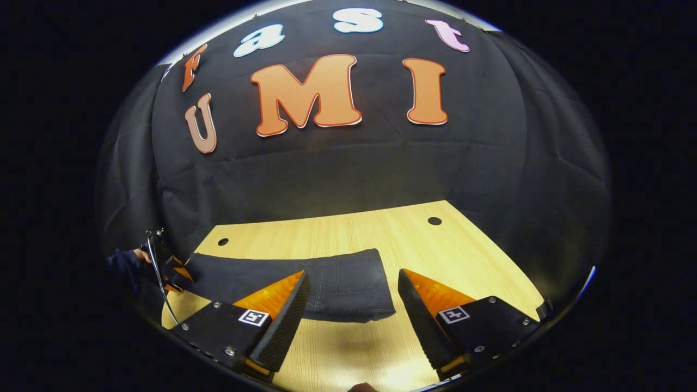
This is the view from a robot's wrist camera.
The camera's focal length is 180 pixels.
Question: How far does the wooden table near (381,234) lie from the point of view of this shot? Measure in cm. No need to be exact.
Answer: 55

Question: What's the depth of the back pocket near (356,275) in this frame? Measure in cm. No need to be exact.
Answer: 38

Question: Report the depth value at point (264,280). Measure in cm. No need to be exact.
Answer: 38

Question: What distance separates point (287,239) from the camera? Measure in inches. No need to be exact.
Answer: 23

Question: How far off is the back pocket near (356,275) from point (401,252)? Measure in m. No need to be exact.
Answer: 0.16

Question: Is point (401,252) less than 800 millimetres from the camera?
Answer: yes

